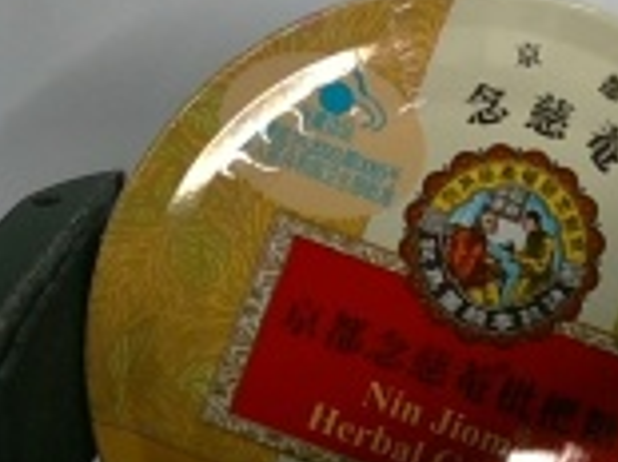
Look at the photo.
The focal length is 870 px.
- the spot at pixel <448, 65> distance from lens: 66 mm
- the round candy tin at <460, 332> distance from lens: 68 mm
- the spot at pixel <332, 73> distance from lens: 67 mm
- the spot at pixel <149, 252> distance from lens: 71 mm
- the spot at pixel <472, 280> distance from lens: 68 mm
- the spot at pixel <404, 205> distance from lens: 68 mm
